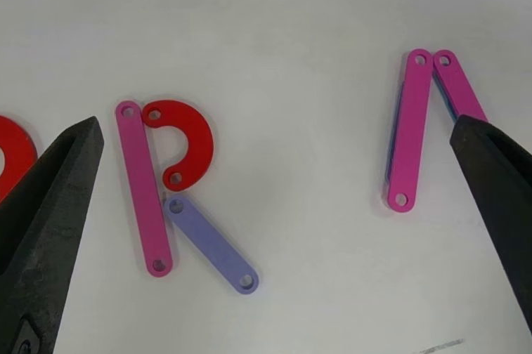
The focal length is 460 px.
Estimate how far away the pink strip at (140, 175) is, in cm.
33.9
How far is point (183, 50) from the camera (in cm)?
36.1
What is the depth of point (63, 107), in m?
0.340
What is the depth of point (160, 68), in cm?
35.6
